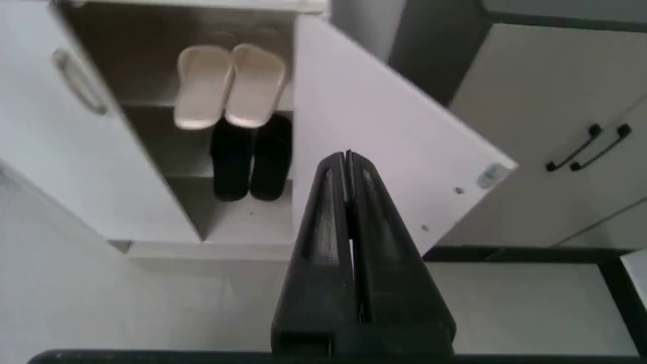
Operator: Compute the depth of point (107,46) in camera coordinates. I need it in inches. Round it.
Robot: Its depth is about 24 inches.
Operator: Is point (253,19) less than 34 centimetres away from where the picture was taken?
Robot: No
